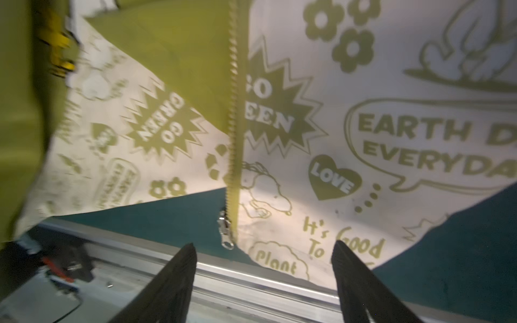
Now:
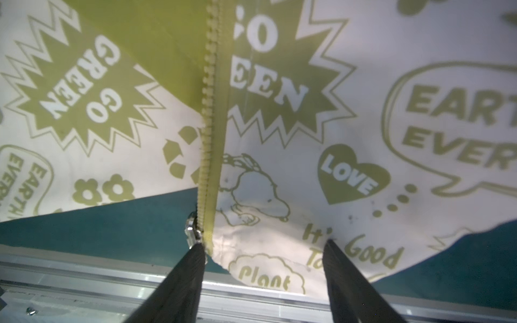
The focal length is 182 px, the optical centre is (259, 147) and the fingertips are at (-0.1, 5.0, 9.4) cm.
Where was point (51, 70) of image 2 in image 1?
[146, 113]
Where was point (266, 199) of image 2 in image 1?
[274, 195]
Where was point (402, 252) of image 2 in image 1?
[383, 243]
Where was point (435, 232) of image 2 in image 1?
[403, 223]
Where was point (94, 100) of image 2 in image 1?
[167, 129]
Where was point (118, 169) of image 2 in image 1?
[177, 173]
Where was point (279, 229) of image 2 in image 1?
[285, 221]
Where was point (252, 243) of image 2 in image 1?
[265, 232]
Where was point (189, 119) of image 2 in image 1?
[221, 139]
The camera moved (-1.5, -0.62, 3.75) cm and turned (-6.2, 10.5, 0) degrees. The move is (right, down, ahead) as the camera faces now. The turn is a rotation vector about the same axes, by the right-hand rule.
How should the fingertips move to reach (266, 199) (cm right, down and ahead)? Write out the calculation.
Same point in image 1: (274, 195)
Lens distortion: small
Corrected for the turn = (274, 195) rotated by (6.2, -10.5, 0) degrees = (241, 174)
Shift in x = 241 - 266 = -25 px
Pixels from centre = 241 - 259 = -18 px
Depth = (focal length · move right - pixels from centre · move ahead) / shift = (182 · (-1.5) - (-18) · 3.75) / (-25) = (-273 - (-67.5)) / (-25) = -205.5 / (-25) = 8.2 cm
Right of the camera ≈ 0.3 cm
Down from the camera ≈ 2.2 cm
Offset = (right, down, depth) - fingertips = (0.3, 2.2, 8.2) - (-0.1, 5.0, 9.4) = (0.4, -2.8, -1.2) cm
Between the fingers? no
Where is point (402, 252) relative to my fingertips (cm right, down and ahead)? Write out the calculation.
Same point in image 1: (383, 243)
Lens distortion: small
Corrected for the turn = (383, 243) rotated by (6.2, -10.5, 0) degrees = (335, 211)
Shift in x = 335 - 402 = -67 px
Pixels from centre = 335 - 259 = 76 px
Depth = (focal length · move right - pixels from centre · move ahead) / shift = (182 · (-1.5) - 76 · 3.75) / (-67) = (-273 - 285) / (-67) = -558 / (-67) = 8.3 cm
Right of the camera ≈ 6.5 cm
Down from the camera ≈ 4.5 cm
Offset = (right, down, depth) - fingertips = (6.5, 4.5, 8.3) - (-0.1, 5.0, 9.4) = (6.6, -0.5, -1.1) cm
Between the fingers? no
